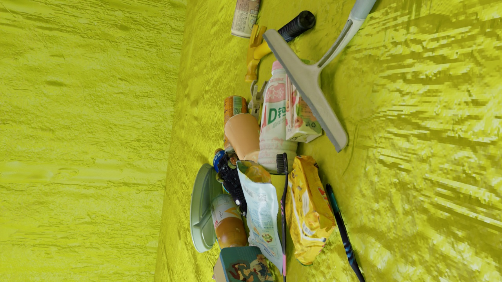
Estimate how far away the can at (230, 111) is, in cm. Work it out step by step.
Edge pixels: (232, 95), (232, 152)
True size ~ 14.1 cm
Apparent size = 152 - 95 = 57 px
Focal length ~ 360 px
Distance = focal length * true size / apparent size = 360 * 14.1 / 57 = 89.1 cm
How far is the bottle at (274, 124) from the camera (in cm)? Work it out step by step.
Edge pixels: (280, 64), (271, 173)
True size ~ 18.9 cm
Apparent size = sqrt((280 - 271)**2 + (173 - 64)**2) = 109 px
Distance = focal length * true size / apparent size = 360 * 18.9 / 109 = 62.4 cm
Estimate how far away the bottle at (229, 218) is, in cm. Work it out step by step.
Edge pixels: (221, 193), (234, 246)
True size ~ 12.7 cm
Apparent size = sqrt((234 - 221)**2 + (246 - 193)**2) = 55 px
Distance = focal length * true size / apparent size = 360 * 12.7 / 55 = 83.1 cm
